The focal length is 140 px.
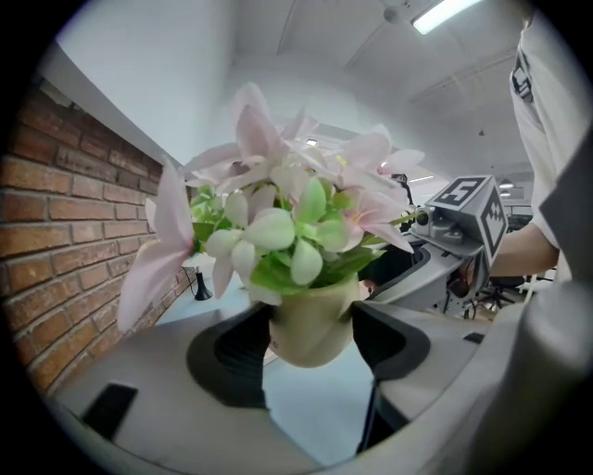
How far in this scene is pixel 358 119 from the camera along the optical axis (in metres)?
1.235

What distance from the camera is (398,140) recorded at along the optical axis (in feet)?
4.745

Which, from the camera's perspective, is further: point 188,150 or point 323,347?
point 188,150

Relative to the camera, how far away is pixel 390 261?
151 mm

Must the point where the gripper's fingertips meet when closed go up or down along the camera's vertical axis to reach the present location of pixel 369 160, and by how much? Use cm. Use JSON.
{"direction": "up", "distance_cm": 9.8}

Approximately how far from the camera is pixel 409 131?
1504mm

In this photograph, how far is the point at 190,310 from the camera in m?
0.475

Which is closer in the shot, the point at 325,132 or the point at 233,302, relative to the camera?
the point at 233,302

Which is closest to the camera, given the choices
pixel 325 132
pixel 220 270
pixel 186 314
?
pixel 220 270

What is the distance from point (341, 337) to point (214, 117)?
1.314 m

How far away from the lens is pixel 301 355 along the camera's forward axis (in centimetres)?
7.8

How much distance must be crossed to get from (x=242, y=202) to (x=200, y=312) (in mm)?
676

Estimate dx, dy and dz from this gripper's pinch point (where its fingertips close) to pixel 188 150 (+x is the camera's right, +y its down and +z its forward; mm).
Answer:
(-541, -449, 381)

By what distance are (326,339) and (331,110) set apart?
1.718m

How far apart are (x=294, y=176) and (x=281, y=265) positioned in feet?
0.138

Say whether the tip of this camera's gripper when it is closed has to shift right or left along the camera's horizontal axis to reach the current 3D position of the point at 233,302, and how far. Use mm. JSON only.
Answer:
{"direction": "left", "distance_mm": 328}

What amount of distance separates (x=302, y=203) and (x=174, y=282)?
0.850 metres

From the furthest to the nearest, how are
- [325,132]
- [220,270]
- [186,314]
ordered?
[325,132]
[186,314]
[220,270]

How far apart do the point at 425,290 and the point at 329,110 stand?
167.4 cm

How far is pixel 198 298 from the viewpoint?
0.566 m

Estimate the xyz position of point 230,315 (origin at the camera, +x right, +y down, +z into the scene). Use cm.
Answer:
(-3.7, 4.1, 6.1)

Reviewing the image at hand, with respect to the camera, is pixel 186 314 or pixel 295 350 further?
pixel 186 314

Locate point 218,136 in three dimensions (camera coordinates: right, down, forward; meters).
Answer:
(-0.593, -0.694, 0.782)

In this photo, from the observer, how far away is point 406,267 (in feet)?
0.452

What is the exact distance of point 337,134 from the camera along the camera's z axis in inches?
50.78

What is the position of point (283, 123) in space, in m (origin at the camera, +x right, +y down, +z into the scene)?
(-0.178, -1.037, 1.099)

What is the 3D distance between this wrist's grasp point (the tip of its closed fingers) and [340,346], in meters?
0.043
